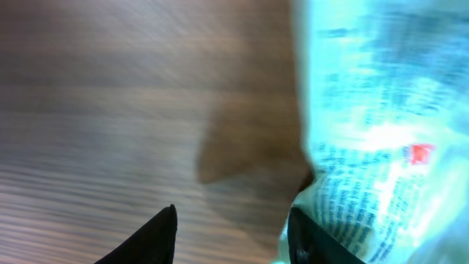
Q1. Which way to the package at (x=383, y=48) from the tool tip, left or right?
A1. Right.

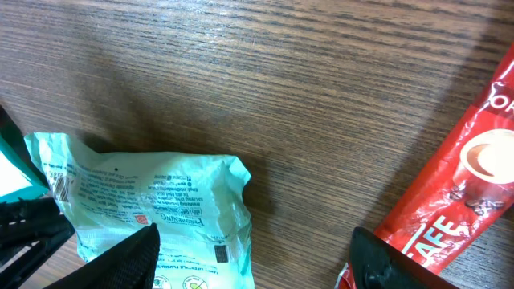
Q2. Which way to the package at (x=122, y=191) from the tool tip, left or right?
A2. Left.

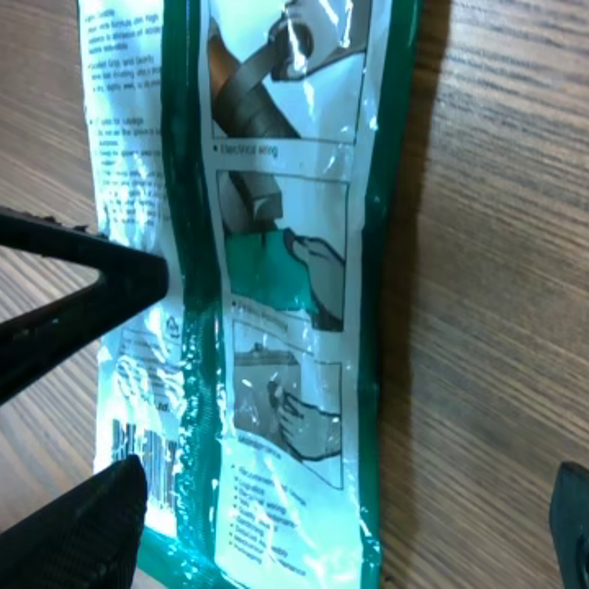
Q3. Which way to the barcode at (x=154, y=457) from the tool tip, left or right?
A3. Left.

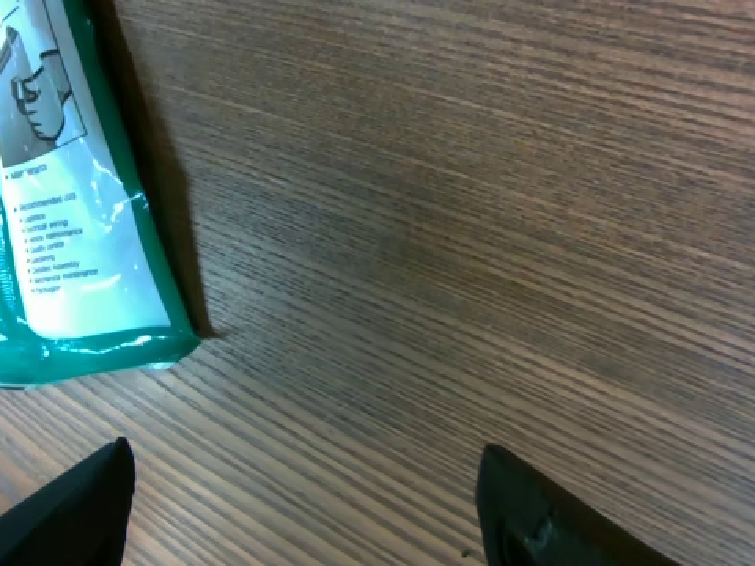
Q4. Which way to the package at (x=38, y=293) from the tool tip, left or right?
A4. Left.

